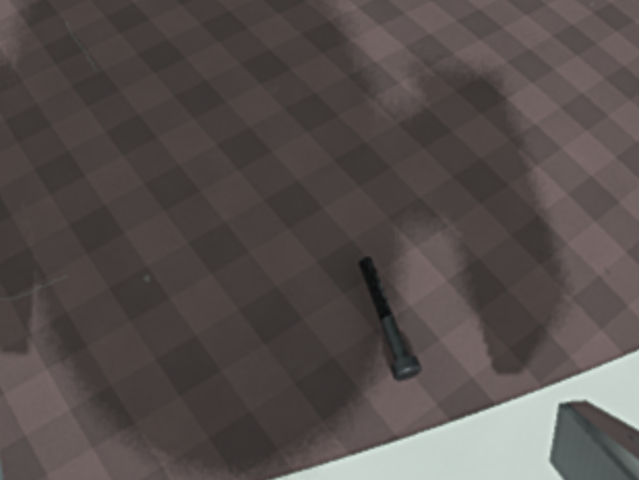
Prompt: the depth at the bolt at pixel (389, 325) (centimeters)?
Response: 14.6

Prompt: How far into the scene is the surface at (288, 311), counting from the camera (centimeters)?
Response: 15.2

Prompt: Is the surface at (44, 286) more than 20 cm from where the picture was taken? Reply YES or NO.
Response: NO

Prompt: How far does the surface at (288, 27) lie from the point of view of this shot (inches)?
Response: 7.8

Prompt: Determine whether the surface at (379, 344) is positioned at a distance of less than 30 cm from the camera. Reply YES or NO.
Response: YES

